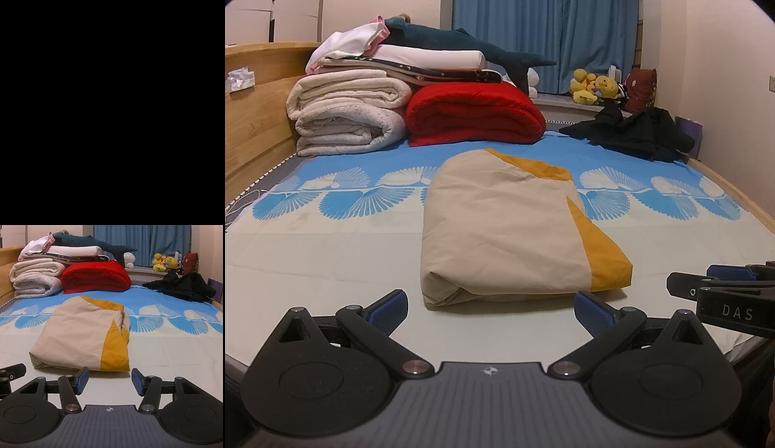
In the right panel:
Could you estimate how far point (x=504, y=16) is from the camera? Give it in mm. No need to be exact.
approximately 1529 mm
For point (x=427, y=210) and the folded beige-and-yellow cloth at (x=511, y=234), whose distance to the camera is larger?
point (x=427, y=210)
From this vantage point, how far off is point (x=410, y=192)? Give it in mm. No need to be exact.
approximately 628 mm
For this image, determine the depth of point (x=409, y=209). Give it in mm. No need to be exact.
approximately 560 mm
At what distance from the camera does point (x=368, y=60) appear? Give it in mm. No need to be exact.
approximately 797 mm
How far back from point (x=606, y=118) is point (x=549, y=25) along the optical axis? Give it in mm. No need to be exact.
approximately 446 mm
